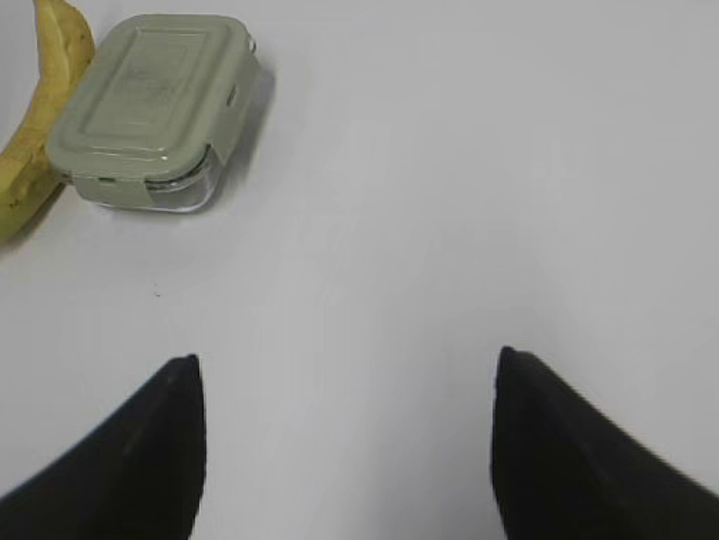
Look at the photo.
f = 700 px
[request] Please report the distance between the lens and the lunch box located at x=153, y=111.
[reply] Around 41.3 centimeters
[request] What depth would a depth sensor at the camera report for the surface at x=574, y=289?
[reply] Around 38.7 centimeters
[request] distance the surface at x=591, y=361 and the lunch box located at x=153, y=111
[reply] Around 28.4 centimeters
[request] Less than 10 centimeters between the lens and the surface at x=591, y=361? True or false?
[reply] False
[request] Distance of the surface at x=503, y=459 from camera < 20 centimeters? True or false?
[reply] True
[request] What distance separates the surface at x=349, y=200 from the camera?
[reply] Around 43.7 centimeters
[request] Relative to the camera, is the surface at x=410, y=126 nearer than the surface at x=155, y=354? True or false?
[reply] False
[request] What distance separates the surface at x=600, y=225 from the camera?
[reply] Around 40.8 centimeters
